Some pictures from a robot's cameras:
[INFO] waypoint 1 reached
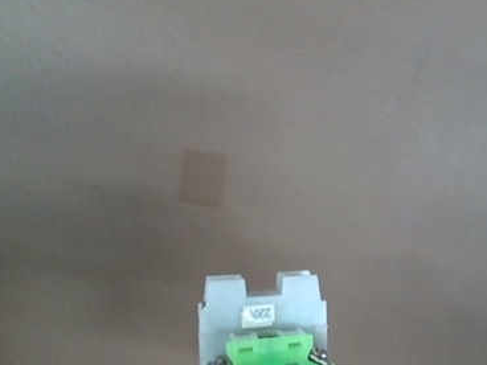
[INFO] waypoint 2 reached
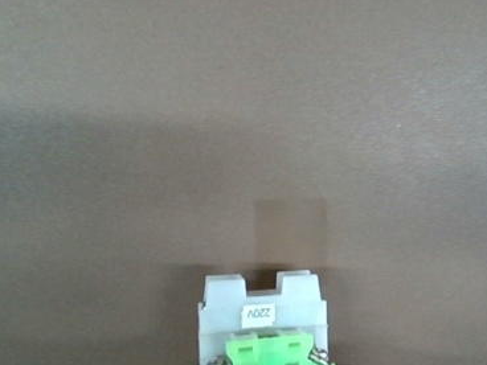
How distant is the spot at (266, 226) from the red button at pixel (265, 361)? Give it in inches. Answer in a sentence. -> My estimate is 1.7 inches.
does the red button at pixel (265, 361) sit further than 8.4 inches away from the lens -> nope
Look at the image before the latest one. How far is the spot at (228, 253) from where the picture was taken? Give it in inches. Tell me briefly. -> About 11.2 inches.
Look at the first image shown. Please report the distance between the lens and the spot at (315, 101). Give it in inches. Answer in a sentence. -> It's about 10.6 inches away.
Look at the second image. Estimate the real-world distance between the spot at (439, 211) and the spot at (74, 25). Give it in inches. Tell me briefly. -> Straight line: 5.1 inches.
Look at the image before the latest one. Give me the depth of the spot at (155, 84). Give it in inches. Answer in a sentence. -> It's roughly 10.8 inches from the lens.
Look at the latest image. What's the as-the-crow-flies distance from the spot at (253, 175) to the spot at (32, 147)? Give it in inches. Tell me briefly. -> Best guess: 2.7 inches.
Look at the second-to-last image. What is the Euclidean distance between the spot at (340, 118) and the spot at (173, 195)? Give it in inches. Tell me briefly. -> Estimated: 3.9 inches.
